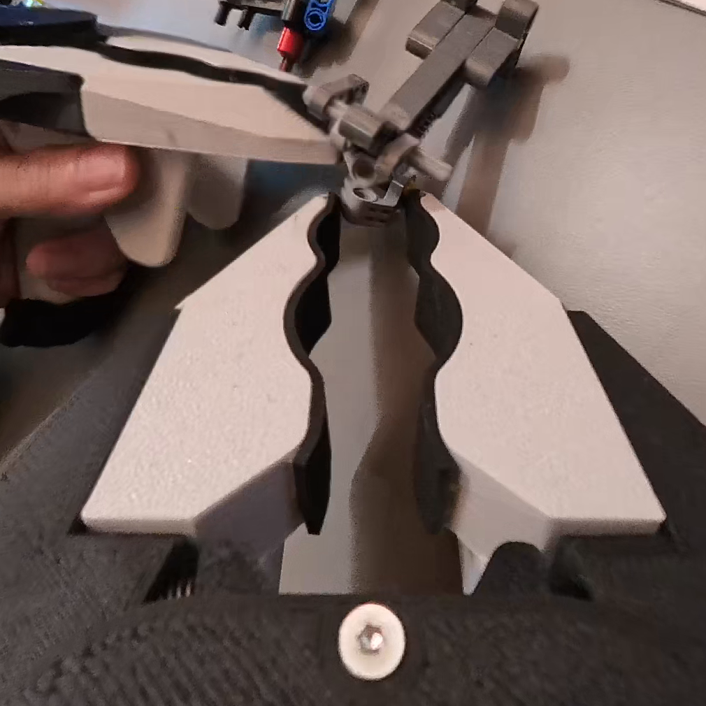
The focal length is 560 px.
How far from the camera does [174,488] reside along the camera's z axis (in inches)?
2.81

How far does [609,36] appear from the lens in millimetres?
128

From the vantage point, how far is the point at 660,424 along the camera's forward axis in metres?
0.076

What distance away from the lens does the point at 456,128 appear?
0.152 m

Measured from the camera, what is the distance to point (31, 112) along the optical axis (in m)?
0.136

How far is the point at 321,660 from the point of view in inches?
2.16

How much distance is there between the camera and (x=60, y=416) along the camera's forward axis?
0.079 meters

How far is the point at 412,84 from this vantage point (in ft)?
0.404

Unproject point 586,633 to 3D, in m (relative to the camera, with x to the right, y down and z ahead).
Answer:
(0.021, 0.024, 0.055)

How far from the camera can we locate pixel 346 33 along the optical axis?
184mm
